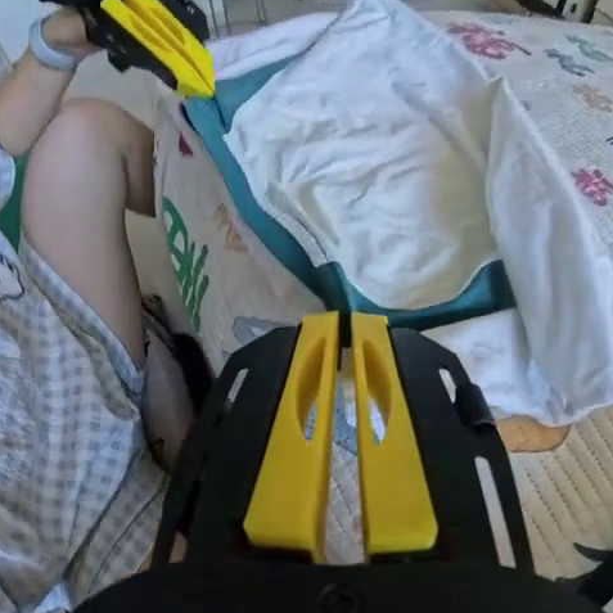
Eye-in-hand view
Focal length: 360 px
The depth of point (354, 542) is 175 millimetres.
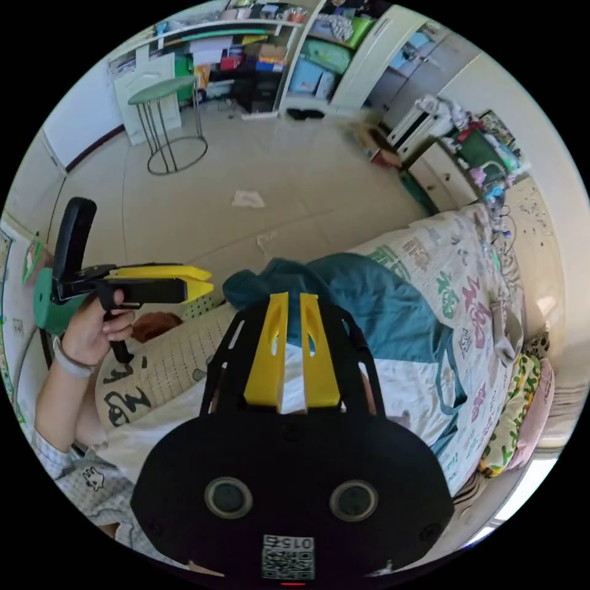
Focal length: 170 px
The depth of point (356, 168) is 892 millimetres.
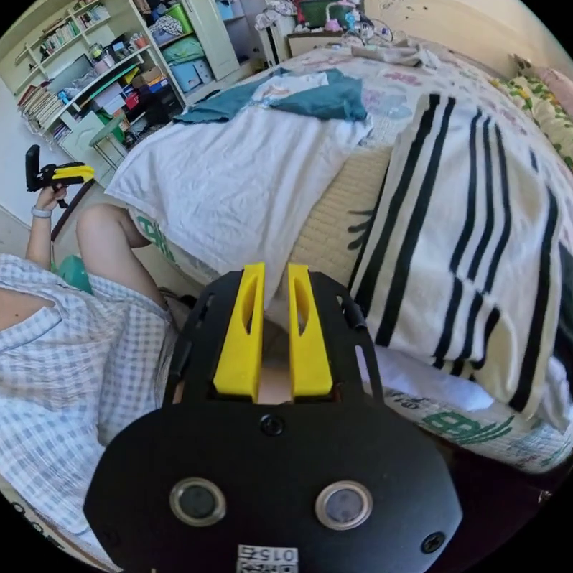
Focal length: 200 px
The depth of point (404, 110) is 260 millimetres.
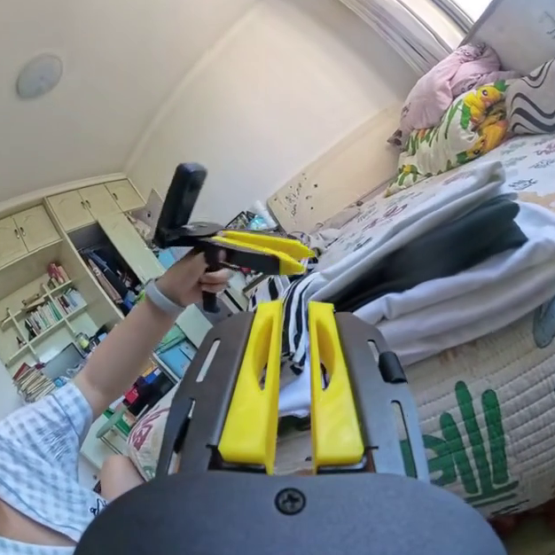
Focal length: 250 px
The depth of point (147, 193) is 2859 millimetres.
